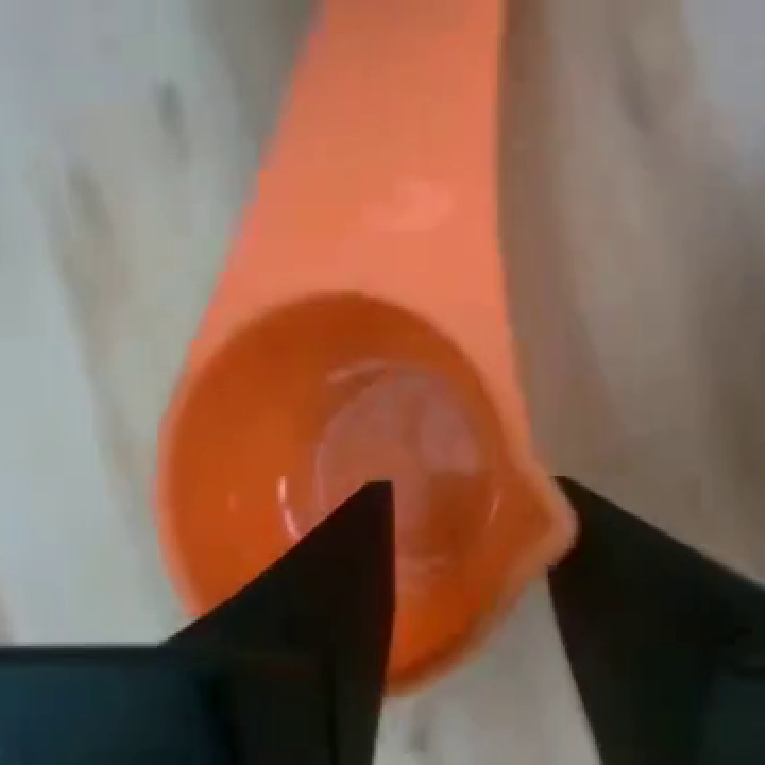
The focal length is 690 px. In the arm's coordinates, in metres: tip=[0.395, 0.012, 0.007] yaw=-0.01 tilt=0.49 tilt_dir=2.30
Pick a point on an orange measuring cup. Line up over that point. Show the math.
Orange measuring cup: at (349, 389)
Where the gripper would land: (465, 510)
Error right in the image ≈ -0.018 m
Error up in the image ≈ 0.020 m
Image right, in the arm's axes = (cos(yaw), sin(yaw)) = (cos(-0.01), sin(-0.01)) = (1.000, -0.010)
Image up, in the arm's axes = (-sin(yaw), cos(yaw)) = (0.010, 1.000)
Move = error right × image right + error up × image up = -0.018 × (1.000, -0.010) + 0.020 × (0.010, 1.000) = (-0.018, 0.020) m
Goal = tip + move = (0.395, 0.012) + (-0.018, 0.020) = (0.377, 0.032) m
Distance to move = √((-0.018)² + 0.020²) = 0.027 m
Lined up to begin with (within 0.02 m)? 0.027 ≥ 0.02, so no
